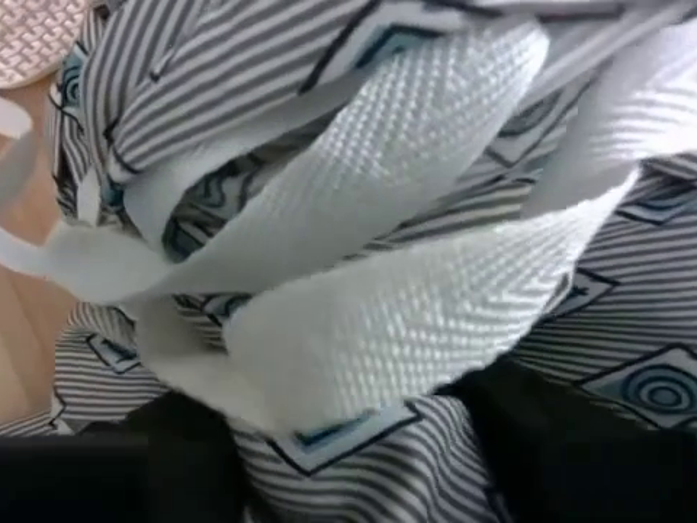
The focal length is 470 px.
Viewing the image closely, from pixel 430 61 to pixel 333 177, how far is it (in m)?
0.02

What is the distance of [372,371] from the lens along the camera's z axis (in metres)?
0.07

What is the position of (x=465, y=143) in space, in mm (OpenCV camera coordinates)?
(16, -16, 66)

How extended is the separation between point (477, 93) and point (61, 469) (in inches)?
2.46

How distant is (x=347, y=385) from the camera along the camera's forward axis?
0.210ft

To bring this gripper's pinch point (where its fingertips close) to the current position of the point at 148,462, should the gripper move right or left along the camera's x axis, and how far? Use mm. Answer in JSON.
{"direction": "left", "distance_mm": 17}

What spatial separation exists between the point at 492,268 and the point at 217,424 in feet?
0.14

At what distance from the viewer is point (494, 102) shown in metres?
0.07

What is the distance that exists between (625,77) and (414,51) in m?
0.03

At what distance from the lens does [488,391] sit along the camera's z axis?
2.83 inches

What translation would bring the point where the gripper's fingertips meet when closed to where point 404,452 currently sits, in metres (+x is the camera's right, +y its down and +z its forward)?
(0.006, 0.008, -0.044)

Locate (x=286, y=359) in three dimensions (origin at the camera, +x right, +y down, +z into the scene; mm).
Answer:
(-9, 13, 65)

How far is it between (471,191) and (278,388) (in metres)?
0.04

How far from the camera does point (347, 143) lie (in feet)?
0.21

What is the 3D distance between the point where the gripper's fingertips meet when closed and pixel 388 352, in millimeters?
45

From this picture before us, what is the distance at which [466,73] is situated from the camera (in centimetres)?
6.4

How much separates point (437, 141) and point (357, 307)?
2.5 cm

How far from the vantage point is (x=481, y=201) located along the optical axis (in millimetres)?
72

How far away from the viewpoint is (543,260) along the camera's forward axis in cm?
6.8

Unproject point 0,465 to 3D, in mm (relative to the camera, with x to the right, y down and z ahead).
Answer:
(-26, 15, 33)

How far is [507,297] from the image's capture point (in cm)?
6.8
